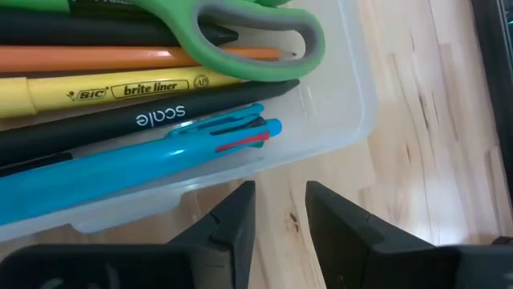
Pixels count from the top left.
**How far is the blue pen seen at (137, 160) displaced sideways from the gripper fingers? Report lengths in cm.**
5.1 centimeters left.

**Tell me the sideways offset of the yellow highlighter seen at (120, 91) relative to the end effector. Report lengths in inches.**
From here, 2.3 inches left.

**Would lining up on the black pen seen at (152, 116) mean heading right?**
no

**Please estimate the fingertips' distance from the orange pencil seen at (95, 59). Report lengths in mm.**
Estimated at 84 millimeters.

